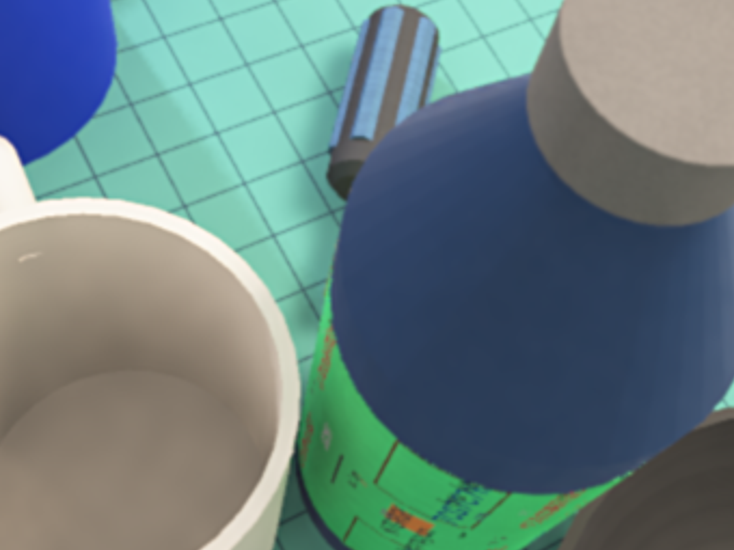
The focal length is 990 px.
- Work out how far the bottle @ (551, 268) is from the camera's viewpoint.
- Estimated at 0.124 meters.
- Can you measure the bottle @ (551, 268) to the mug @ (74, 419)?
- Somewhere around 0.163 meters.
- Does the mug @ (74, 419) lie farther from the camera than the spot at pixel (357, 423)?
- Yes.
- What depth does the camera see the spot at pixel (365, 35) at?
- About 0.297 meters from the camera.
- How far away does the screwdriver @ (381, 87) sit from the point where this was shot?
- Its depth is about 0.281 meters.
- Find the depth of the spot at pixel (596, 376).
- Somewhere near 0.131 meters.
